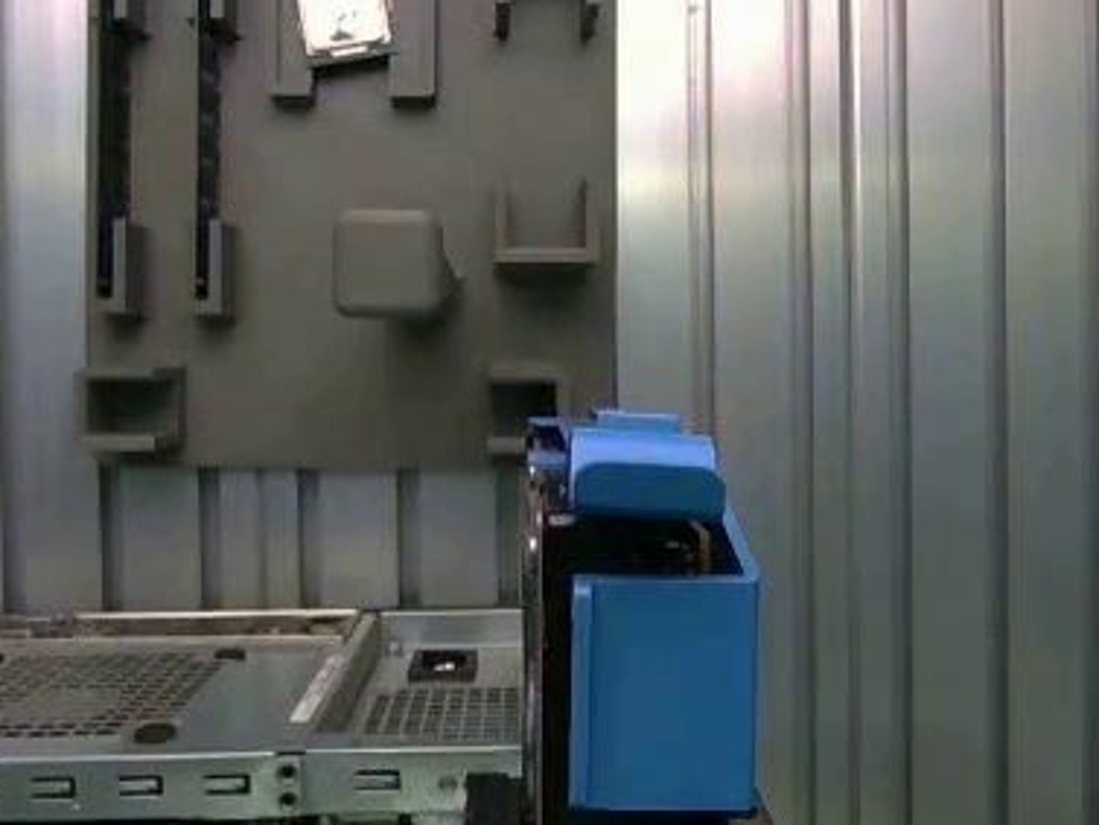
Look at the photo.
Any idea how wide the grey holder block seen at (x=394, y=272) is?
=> approx. 0.032 m
